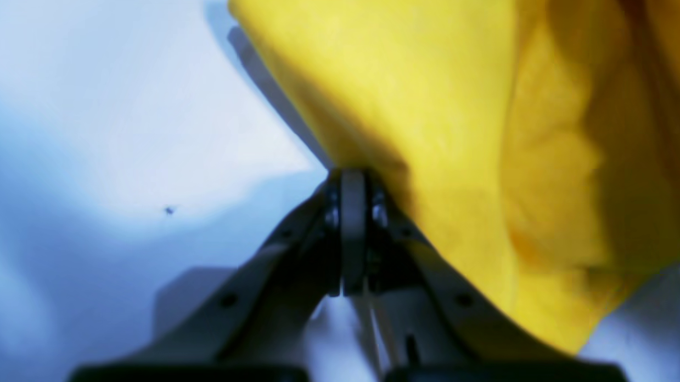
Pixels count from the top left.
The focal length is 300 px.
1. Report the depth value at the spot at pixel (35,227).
Approx. 9.8cm
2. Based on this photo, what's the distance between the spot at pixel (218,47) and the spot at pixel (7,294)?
Approx. 10.6cm
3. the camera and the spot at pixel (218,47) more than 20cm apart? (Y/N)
N
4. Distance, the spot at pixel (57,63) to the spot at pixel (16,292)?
Approx. 7.6cm
